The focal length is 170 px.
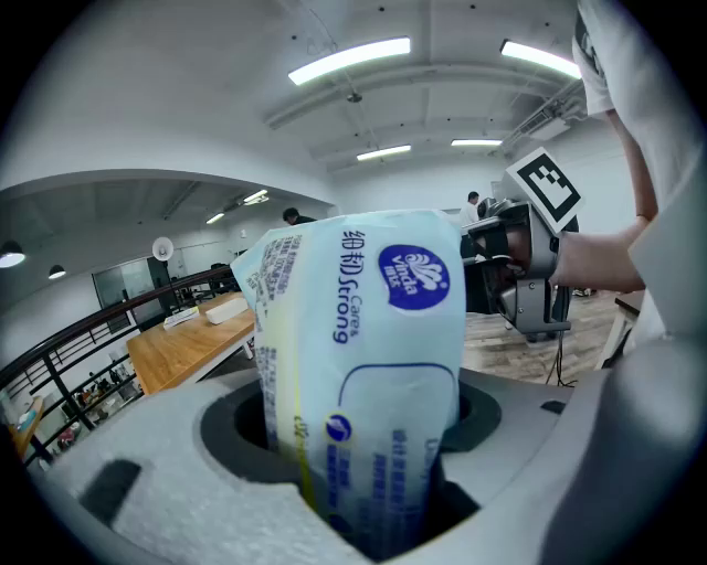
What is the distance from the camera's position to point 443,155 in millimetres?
3774

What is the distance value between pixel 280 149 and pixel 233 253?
5760 mm

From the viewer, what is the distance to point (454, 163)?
12.424 feet

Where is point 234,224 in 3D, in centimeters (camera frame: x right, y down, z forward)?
(-517.2, -254.4, 618.6)

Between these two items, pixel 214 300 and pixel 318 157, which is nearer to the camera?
pixel 214 300

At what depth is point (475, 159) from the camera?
3572 millimetres

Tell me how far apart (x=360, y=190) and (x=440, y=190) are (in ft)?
7.725

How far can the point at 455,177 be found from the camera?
389.8 centimetres

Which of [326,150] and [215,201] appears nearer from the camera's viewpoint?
[326,150]

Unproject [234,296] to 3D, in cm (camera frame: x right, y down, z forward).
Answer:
(-97.9, 11.4, 121.0)

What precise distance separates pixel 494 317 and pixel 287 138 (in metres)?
4.705

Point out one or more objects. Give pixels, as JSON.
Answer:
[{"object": "packet", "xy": [359, 364]}]

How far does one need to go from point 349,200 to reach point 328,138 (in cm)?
194.1

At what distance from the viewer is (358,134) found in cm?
316.0

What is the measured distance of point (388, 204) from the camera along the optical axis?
464.7cm

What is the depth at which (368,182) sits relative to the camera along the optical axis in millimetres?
4582

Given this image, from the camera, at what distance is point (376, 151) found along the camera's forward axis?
121.96 inches

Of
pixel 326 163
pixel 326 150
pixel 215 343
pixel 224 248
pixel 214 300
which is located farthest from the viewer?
pixel 224 248
